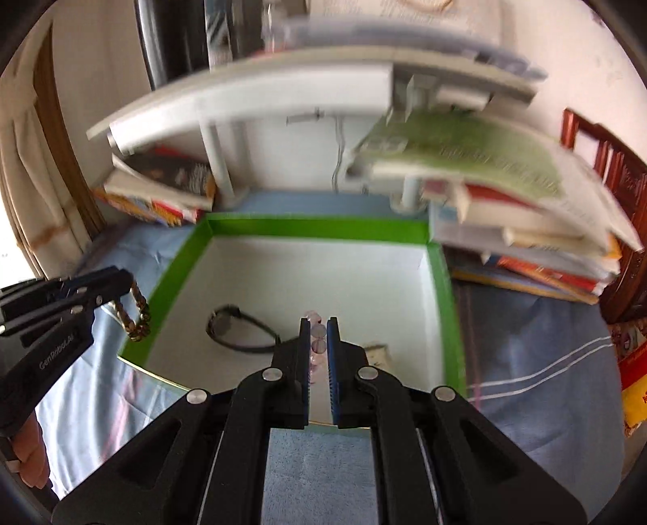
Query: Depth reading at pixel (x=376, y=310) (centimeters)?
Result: 26.0 centimetres.
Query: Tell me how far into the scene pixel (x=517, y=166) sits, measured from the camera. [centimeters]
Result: 14.9 centimetres.
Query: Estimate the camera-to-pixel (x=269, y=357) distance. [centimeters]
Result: 23.0 centimetres.
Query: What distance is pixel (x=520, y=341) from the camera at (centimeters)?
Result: 19.7 centimetres.
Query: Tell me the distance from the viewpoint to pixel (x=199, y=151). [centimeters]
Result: 45.9 centimetres.
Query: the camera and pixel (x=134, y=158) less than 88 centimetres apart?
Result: Yep.
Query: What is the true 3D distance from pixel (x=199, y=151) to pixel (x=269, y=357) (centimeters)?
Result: 46.0 centimetres.
